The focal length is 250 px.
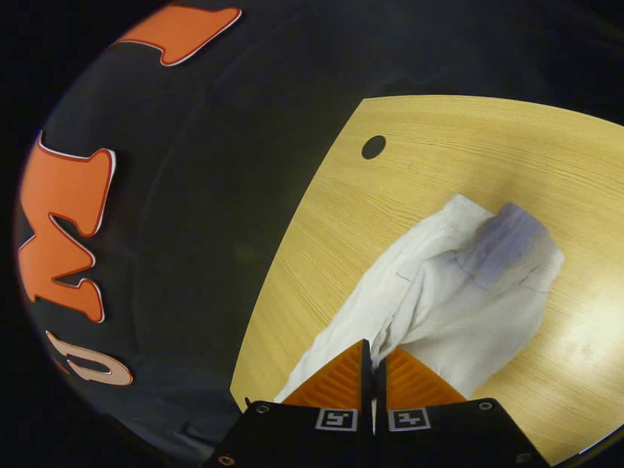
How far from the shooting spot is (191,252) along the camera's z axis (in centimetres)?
43.5

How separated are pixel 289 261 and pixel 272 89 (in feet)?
1.293

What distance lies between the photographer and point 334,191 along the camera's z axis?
46.6 centimetres

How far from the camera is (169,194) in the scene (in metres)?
0.357

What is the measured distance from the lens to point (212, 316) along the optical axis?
530mm

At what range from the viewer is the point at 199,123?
32.6 centimetres

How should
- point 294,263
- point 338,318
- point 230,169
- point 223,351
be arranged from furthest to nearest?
point 223,351 > point 294,263 > point 230,169 > point 338,318

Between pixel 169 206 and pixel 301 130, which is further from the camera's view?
pixel 301 130

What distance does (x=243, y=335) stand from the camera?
62.2 cm

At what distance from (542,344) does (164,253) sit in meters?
0.563

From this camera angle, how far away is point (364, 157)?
429 millimetres

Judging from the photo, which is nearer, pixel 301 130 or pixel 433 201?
pixel 433 201

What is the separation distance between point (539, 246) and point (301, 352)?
0.418m

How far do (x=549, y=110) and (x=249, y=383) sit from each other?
37.09 inches

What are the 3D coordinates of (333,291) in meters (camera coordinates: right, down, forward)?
(0.033, 0.105, 0.382)

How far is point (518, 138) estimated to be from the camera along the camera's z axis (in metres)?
0.199

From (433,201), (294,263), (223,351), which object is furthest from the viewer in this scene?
(223,351)

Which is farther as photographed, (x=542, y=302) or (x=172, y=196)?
(x=172, y=196)

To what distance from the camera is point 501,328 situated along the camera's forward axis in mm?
142

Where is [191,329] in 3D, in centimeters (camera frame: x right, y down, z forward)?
(-31.2, 25.5, 50.3)

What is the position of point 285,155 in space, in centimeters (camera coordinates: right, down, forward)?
(-6.1, -18.1, 47.4)

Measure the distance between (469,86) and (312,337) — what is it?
76.7 centimetres

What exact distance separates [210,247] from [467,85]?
2.488 ft
